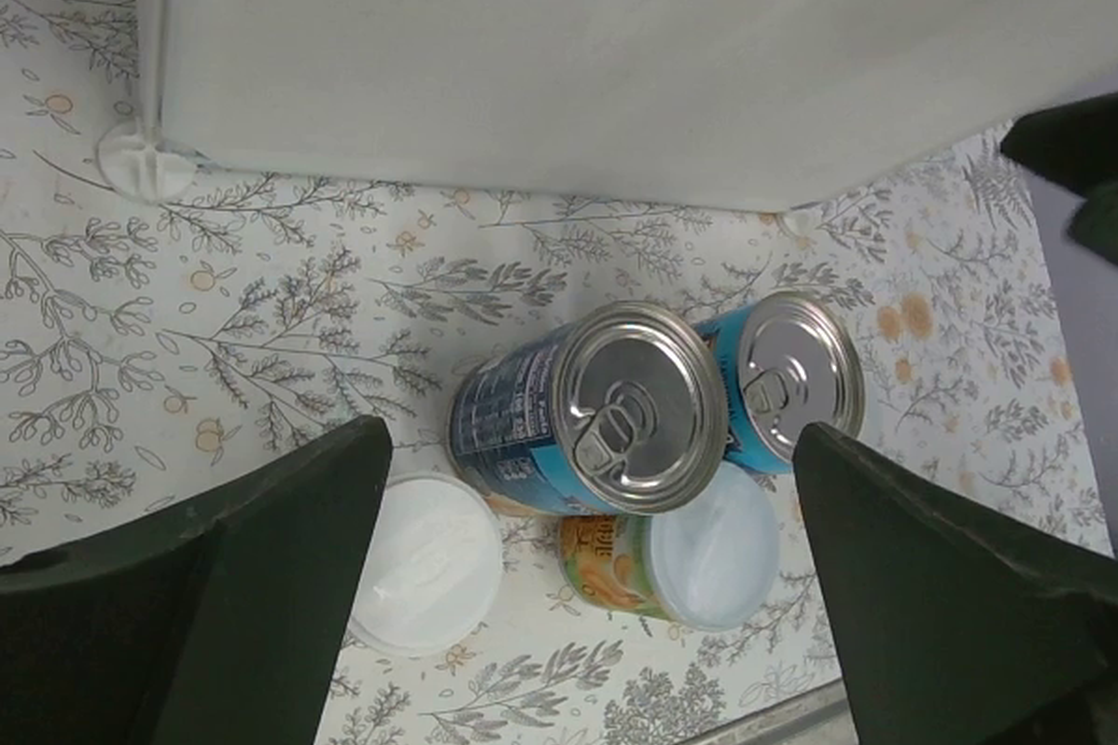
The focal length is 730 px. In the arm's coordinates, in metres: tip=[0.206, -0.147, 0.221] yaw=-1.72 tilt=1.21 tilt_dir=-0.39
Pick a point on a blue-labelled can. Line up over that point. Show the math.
Blue-labelled can: at (790, 365)
Where the gripper would land: (332, 494)
Error right in the picture ≈ 0.181 m
Error up in the picture ≈ 0.062 m
Picture right, in the arm's axes = (cos(yaw), sin(yaw)) = (cos(-1.72), sin(-1.72)) = (-0.149, -0.989)
Picture up, in the arm's axes = (-sin(yaw), cos(yaw)) = (0.989, -0.149)
Move = error right · picture right + error up · picture up = 0.181 · (-0.149, -0.989) + 0.062 · (0.989, -0.149) = (0.034, -0.188) m
New position = tip + move = (0.206, -0.147) + (0.034, -0.188) = (0.240, -0.335) m
Distance to move = √(0.034² + (-0.188)²) = 0.191 m
Lined up before moving (within 0.02 m)? 0.191 ≥ 0.02, so no
